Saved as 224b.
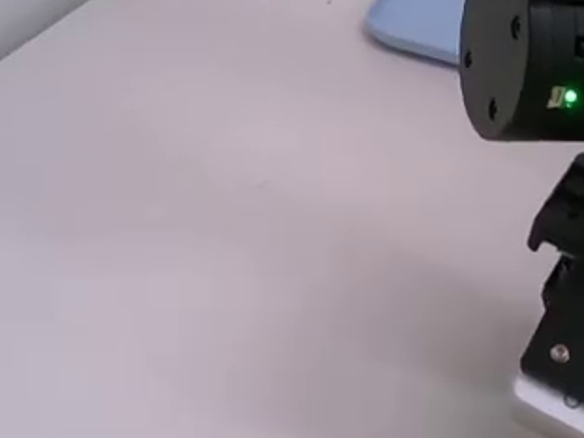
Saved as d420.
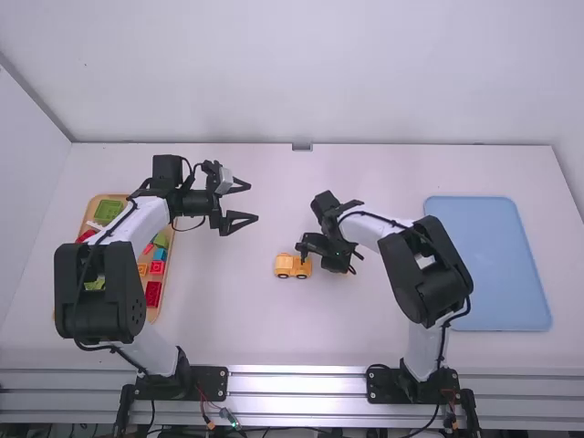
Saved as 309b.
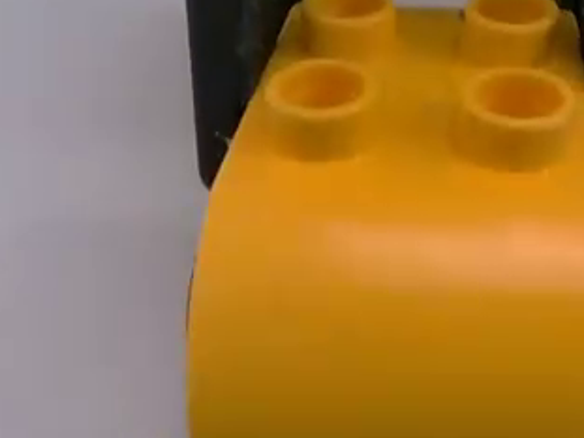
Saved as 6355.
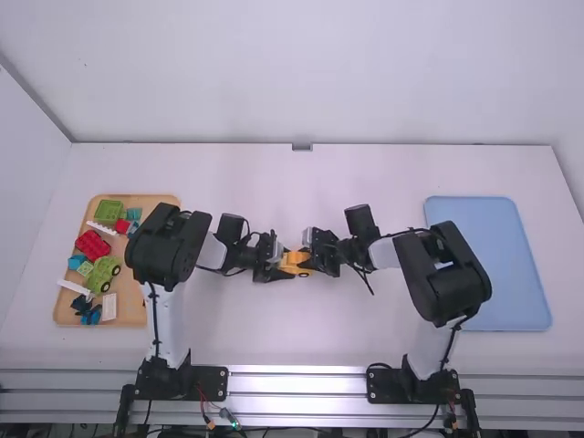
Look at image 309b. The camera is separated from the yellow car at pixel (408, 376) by 0.056 metres.
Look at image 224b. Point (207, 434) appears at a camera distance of 0.321 metres.
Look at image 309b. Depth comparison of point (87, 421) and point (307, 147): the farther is point (87, 421).
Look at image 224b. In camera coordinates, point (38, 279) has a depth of 0.382 metres.
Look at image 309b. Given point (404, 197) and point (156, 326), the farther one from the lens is point (156, 326).
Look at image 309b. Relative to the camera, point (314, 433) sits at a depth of 0.058 metres.
